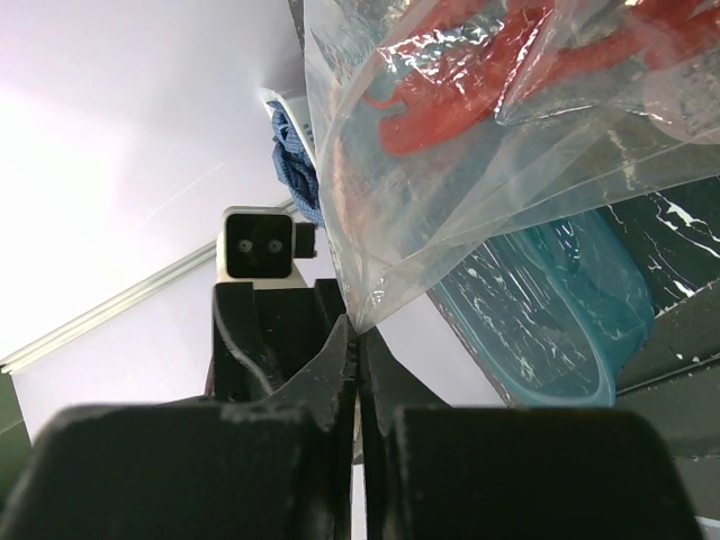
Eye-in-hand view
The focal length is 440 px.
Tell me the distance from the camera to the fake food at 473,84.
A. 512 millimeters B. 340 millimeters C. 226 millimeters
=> C
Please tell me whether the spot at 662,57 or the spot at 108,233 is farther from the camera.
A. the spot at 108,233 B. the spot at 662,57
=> A
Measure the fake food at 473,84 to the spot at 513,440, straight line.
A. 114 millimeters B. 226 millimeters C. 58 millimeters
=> B
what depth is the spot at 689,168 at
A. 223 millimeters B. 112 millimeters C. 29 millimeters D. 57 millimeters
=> A
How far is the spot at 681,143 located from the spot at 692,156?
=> 10 millimeters.
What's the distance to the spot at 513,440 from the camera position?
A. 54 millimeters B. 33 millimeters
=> B
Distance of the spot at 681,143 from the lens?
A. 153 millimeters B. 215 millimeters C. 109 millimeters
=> B
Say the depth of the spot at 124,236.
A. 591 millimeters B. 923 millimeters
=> B
